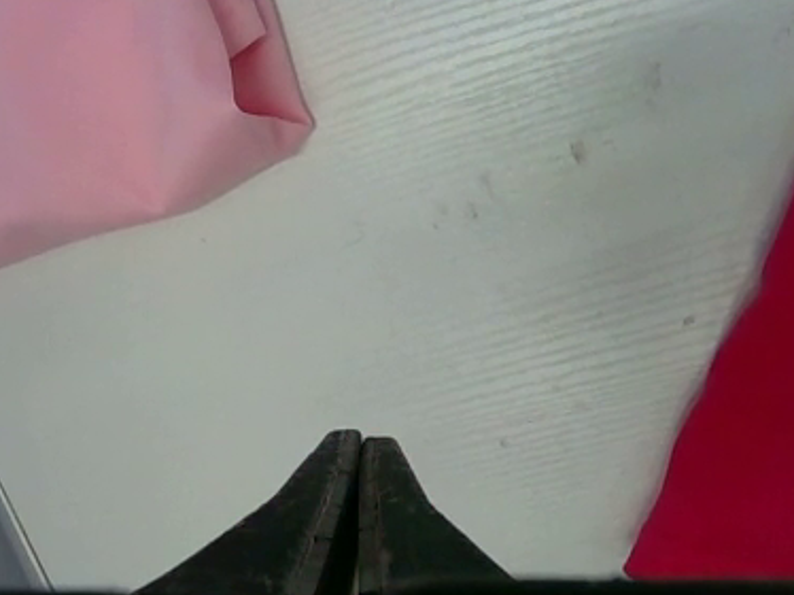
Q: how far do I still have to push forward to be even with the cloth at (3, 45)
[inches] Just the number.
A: 6.5
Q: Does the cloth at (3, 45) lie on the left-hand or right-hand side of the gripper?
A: left
